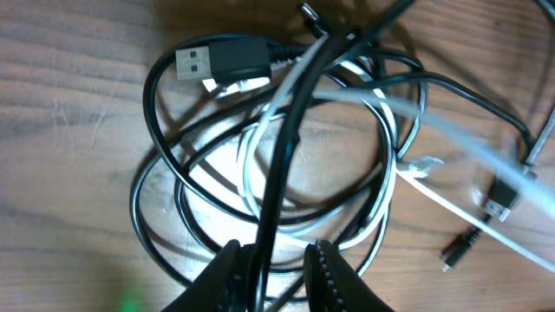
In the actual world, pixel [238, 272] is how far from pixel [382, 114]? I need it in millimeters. 98 mm
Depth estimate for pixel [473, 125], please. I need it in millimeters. 157 mm
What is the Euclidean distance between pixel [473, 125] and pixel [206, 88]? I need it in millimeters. 146 mm
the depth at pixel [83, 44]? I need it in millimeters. 104 mm
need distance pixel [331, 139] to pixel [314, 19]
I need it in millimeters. 58 mm
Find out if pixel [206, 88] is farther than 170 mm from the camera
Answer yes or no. No
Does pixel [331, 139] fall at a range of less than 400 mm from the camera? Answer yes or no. Yes
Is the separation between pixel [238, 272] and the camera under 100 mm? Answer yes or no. Yes
